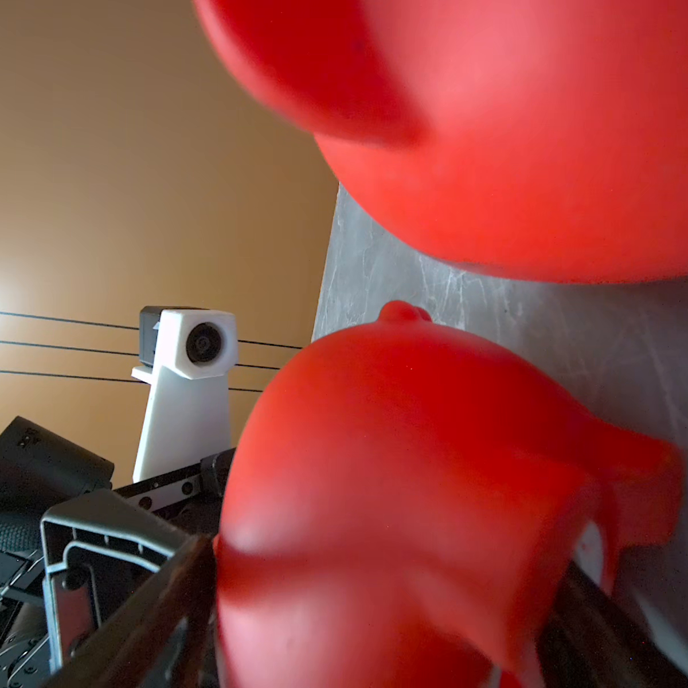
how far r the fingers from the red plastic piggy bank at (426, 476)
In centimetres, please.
4.0 cm
